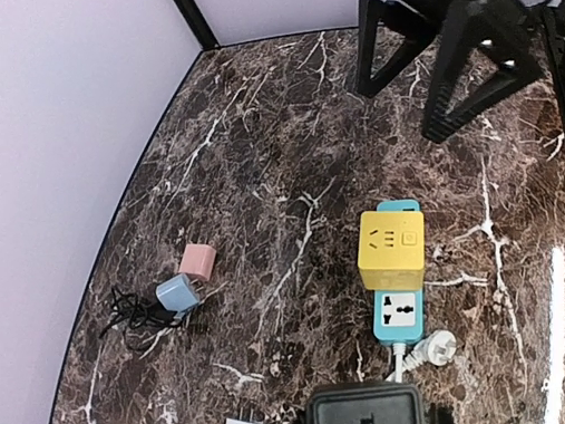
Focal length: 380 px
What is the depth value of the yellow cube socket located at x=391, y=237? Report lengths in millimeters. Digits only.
345
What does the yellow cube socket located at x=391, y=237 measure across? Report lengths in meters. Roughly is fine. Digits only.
0.06
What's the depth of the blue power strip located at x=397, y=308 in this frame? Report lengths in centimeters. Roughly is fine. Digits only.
38
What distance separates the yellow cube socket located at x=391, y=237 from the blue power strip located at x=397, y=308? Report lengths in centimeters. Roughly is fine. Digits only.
8
